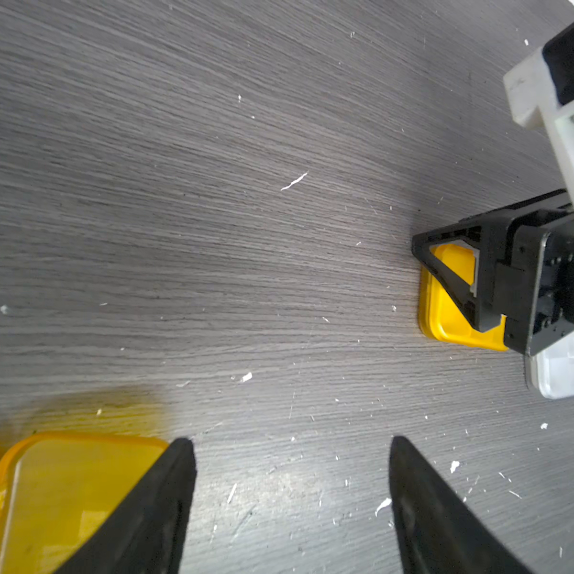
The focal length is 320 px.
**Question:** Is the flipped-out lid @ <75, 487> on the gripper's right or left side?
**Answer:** left

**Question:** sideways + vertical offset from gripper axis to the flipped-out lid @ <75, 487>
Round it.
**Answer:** left: 9cm / down: 5cm

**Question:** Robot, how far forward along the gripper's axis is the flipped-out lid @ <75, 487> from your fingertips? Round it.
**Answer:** 2cm

